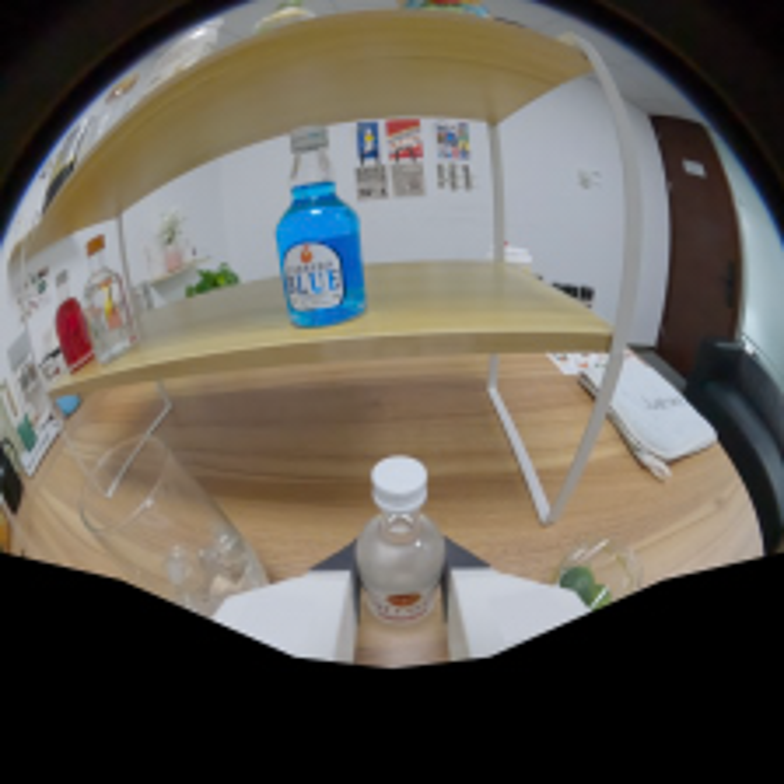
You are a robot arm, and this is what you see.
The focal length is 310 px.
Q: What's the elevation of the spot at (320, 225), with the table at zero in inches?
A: 8.1 inches
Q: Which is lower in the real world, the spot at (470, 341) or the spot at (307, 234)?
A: the spot at (470, 341)
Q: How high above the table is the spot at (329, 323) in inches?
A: 6.3 inches
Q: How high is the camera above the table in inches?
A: 8.1 inches
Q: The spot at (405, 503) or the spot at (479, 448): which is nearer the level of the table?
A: the spot at (479, 448)
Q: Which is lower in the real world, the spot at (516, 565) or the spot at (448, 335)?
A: the spot at (516, 565)
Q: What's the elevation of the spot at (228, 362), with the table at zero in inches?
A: 6.0 inches
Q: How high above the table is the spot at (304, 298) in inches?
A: 6.9 inches
